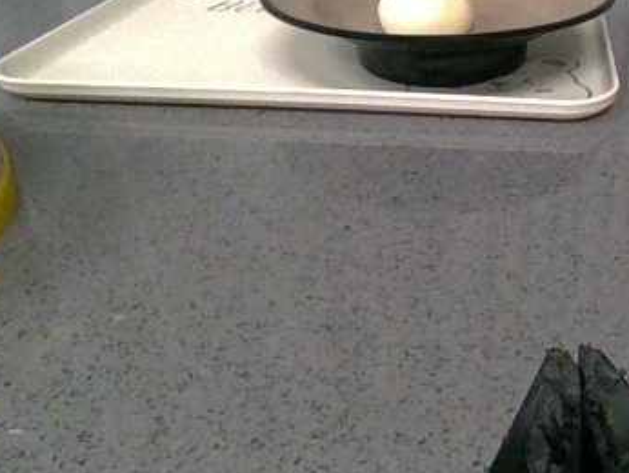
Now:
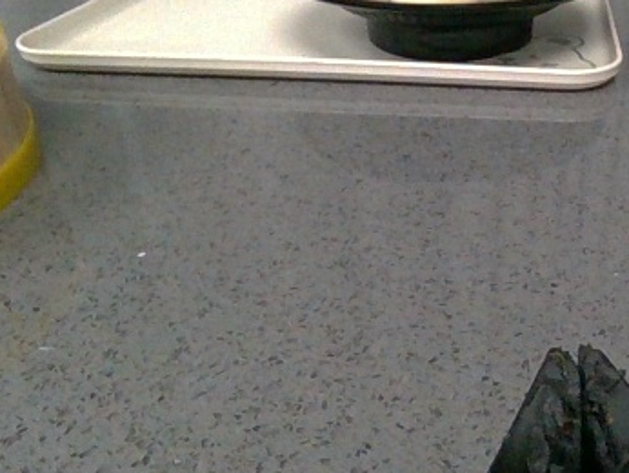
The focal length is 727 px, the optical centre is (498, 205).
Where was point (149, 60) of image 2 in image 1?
[131, 89]
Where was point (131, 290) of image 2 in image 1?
[108, 359]
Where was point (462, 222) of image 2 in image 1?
[453, 277]
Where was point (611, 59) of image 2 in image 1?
[608, 86]
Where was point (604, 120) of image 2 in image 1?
[600, 155]
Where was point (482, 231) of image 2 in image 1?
[474, 288]
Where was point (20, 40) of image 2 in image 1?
out of view
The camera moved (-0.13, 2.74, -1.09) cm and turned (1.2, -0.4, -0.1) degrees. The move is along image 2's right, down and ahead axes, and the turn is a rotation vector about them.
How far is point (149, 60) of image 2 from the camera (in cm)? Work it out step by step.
Match in image 1: (131, 89)
Lens distortion: small
Corrected for the turn = (131, 89) rotated by (-1.2, 0.4, 0.1) degrees = (139, 104)
Disparity in y = 104 − 60 = 44 px
Pixels from centre = 104 − 205 = -101 px
Depth = (focal length × move down − pixels from centre × move ahead) / disparity = (727 × 2.74 − (-101) × (-1.09)) / 44 = (1991.98 − 110.09) / 44 = 1881.89 / 44 = 42.8 cm
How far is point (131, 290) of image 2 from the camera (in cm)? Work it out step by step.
Match in image 1: (108, 359)
Lens distortion: small
Corrected for the turn = (108, 359) rotated by (-1.2, 0.4, 0.1) degrees = (112, 374)
Disparity in y = 374 − 290 = 84 px
Pixels from centre = 374 − 205 = 169 px
Depth = (focal length × move down − pixels from centre × move ahead) / disparity = (727 × 2.74 − 169 × (-1.09)) / 84 = (1991.98 − (-184.21)) / 84 = 2176.19 / 84 = 25.9 cm
